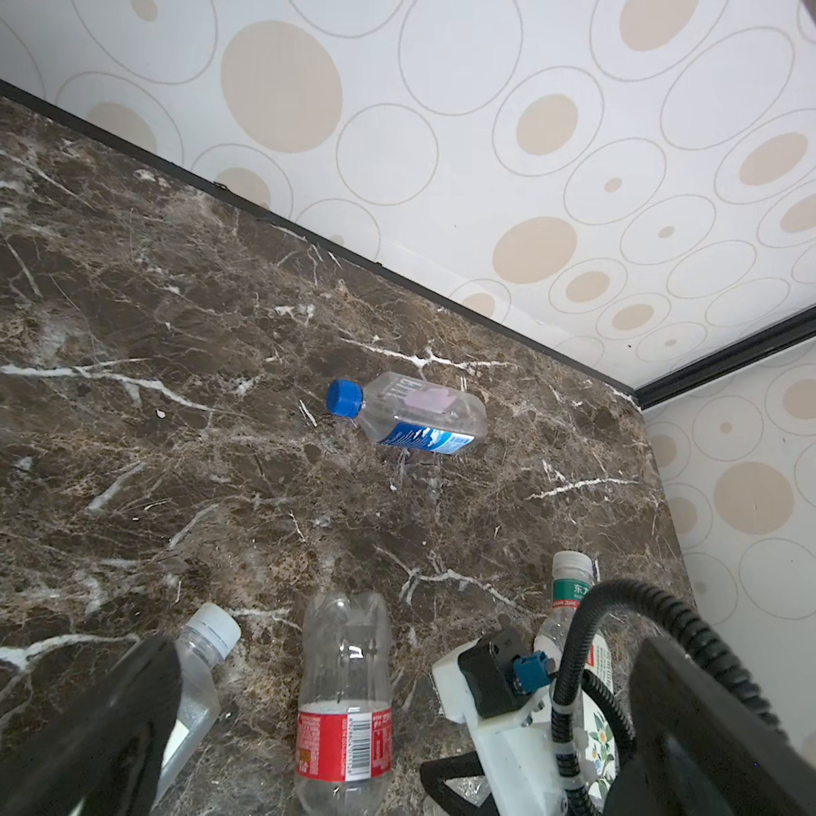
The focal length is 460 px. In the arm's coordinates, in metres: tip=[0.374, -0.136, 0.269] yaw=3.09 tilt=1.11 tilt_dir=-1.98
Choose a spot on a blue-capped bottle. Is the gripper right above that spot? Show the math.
Blue-capped bottle: at (413, 418)
Where the gripper would land: (149, 687)
Gap right in the image ≈ 0.158 m
Gap up in the image ≈ 0.195 m
Image right, in the arm's axes = (cos(yaw), sin(yaw)) = (cos(3.09), sin(3.09)) = (-0.999, 0.052)
Image up, in the arm's axes = (-sin(yaw), cos(yaw)) = (-0.052, -0.999)
Move = gap right × image right + gap up × image up = 0.158 × (-0.999, 0.052) + 0.195 × (-0.052, -0.999) = (-0.168, -0.187) m
New position = tip + move = (0.374, -0.136) + (-0.168, -0.187) = (0.206, -0.323) m
Distance to move = √((-0.168)² + (-0.187)²) = 0.251 m
Lined up (within 0.02 m)? 0.251 ≥ 0.02, so no
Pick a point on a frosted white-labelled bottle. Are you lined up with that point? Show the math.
Frosted white-labelled bottle: at (200, 656)
Where the gripper would land: (149, 687)
Gap right in the image ≈ 0.016 m
Gap up in the image ≈ 0.014 m
Image right, in the arm's axes = (cos(yaw), sin(yaw)) = (cos(3.09), sin(3.09)) = (-0.999, 0.052)
Image up, in the arm's axes = (-sin(yaw), cos(yaw)) = (-0.052, -0.999)
Move = gap right × image right + gap up × image up = 0.016 × (-0.999, 0.052) + 0.014 × (-0.052, -0.999) = (-0.017, -0.013) m
New position = tip + move = (0.374, -0.136) + (-0.017, -0.013) = (0.357, -0.149) m
Distance to move = √((-0.017)² + (-0.013)²) = 0.021 m
Lined up (within 0.02 m)? 0.021 ≥ 0.02, so no
